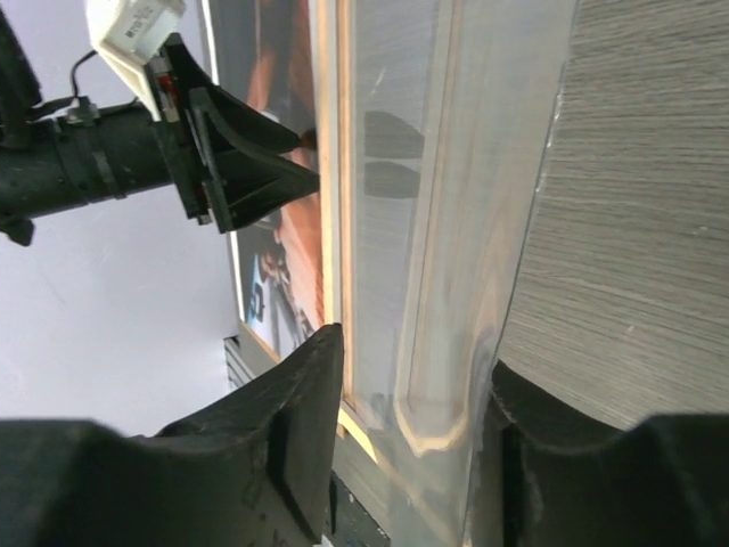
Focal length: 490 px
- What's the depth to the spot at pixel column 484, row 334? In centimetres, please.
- It's 26.7 centimetres away.
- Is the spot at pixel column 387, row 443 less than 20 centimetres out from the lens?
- no
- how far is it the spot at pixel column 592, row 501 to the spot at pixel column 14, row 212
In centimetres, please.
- Roughly 36.8 centimetres.
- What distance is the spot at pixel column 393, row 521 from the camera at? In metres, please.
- Close to 0.411 metres.
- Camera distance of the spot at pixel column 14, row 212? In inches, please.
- The camera is 12.6 inches from the spot at pixel column 14, row 212.
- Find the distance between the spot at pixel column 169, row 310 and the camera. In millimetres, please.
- Roughly 800 millimetres from the viewpoint.
